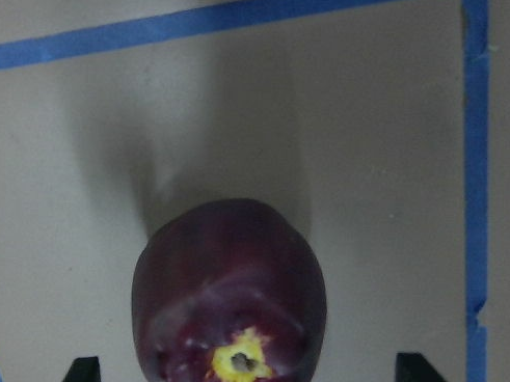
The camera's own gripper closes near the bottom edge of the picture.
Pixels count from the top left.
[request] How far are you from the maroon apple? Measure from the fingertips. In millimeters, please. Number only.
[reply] 38
